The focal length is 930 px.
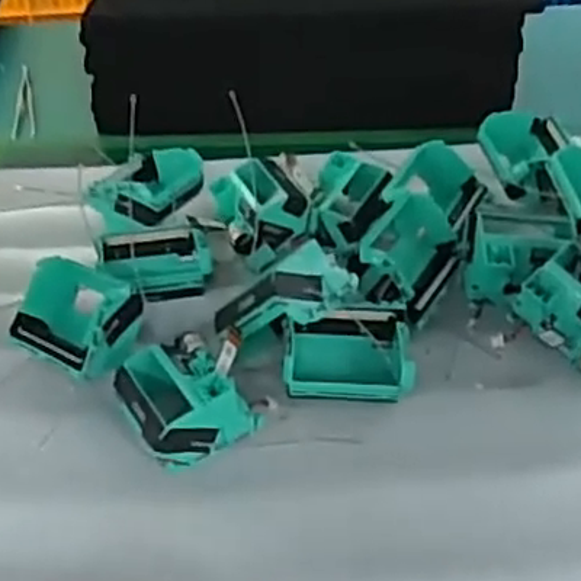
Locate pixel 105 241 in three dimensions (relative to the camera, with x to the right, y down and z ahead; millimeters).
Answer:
(-119, -31, 600)

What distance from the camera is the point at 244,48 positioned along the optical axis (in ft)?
2.539

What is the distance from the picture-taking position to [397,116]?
777 millimetres

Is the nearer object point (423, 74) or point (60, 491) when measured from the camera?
point (60, 491)

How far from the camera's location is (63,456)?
1.652ft

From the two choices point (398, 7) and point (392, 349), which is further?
point (398, 7)

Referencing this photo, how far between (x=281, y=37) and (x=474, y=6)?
6.12 inches

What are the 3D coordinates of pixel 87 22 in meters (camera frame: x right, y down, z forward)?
(-0.165, -0.217, 0.759)

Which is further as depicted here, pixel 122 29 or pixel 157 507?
pixel 122 29

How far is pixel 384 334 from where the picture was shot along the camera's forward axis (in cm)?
52.8

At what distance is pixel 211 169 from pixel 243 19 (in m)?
0.159

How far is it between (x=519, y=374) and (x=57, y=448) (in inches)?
10.28

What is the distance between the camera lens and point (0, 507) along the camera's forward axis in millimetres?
485

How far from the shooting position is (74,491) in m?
0.486

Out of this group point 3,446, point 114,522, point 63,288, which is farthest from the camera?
point 63,288

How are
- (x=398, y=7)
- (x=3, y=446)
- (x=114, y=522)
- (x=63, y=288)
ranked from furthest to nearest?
(x=398, y=7), (x=63, y=288), (x=3, y=446), (x=114, y=522)

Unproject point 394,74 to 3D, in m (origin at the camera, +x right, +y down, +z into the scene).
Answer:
(0.084, -0.176, 0.766)

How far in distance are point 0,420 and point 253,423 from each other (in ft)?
0.490

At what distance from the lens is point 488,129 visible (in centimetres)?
68.0

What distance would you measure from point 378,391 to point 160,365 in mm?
119

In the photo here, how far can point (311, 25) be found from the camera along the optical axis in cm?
76.3

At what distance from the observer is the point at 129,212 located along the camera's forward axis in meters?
0.637

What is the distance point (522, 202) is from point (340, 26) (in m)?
0.224
